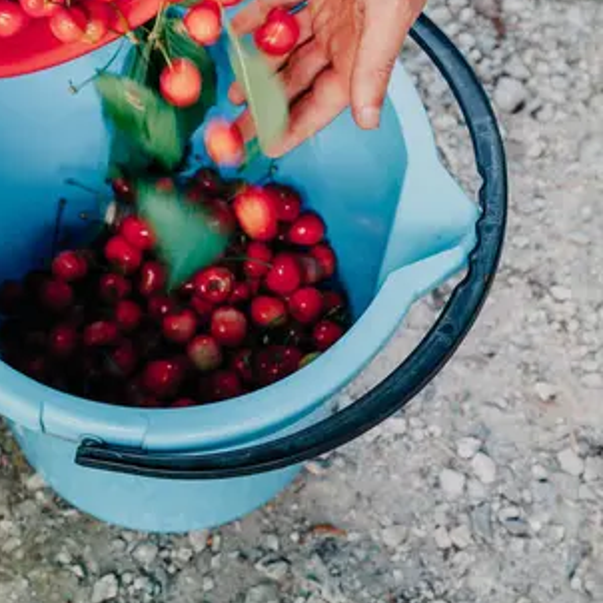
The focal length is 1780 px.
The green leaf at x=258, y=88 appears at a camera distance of 960 millimetres.
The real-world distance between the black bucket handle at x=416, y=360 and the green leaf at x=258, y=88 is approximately 197 millimetres.
